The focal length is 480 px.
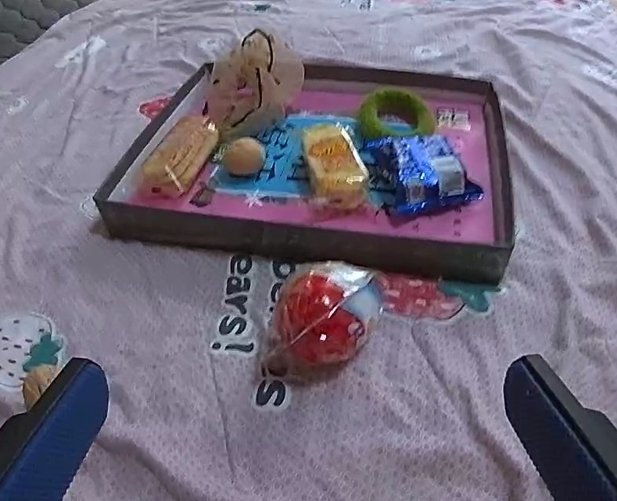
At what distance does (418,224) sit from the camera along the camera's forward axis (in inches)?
13.13

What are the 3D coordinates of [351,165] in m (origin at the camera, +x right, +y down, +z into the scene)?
(0.032, -0.062, 0.348)

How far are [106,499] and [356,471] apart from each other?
125mm

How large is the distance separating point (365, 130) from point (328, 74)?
0.342 ft

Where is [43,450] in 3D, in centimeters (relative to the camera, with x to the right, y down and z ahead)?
(-5.3, 4.1, 8.0)

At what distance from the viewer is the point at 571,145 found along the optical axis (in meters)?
0.39

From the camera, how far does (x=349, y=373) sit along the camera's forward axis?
0.830ft

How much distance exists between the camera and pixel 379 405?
23.6 centimetres

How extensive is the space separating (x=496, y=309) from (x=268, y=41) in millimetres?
308

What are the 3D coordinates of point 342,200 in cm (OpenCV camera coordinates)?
(2.4, -3.5, 33.9)

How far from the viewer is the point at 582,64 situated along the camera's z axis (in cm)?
49.9

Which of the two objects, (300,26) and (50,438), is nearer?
(50,438)

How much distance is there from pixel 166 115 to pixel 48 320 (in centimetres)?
22.6

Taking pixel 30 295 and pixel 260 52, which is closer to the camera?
pixel 30 295

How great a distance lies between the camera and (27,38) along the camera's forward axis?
2.417ft

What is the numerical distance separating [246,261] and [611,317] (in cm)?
24.6

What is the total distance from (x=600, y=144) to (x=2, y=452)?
478 mm

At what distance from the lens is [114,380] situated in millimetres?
257

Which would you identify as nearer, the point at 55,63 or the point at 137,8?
the point at 55,63

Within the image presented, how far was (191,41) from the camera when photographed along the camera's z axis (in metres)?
0.58

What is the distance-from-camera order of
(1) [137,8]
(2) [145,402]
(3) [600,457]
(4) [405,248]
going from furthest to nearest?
1. (1) [137,8]
2. (4) [405,248]
3. (2) [145,402]
4. (3) [600,457]

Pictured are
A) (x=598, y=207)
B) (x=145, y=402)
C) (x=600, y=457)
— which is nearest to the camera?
(x=600, y=457)

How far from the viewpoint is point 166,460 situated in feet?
0.71
